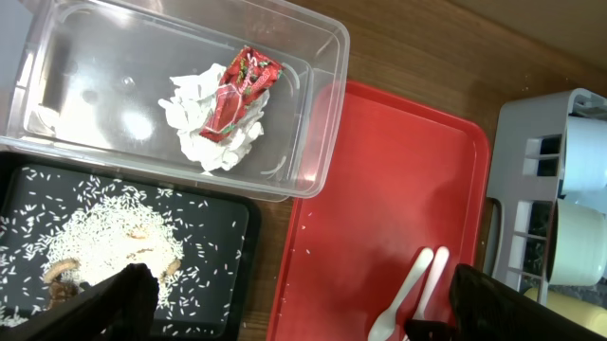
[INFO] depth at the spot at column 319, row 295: 40 centimeters
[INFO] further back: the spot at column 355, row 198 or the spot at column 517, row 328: the spot at column 355, row 198
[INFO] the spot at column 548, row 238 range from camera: 40 centimeters
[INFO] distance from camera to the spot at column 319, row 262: 41 centimeters
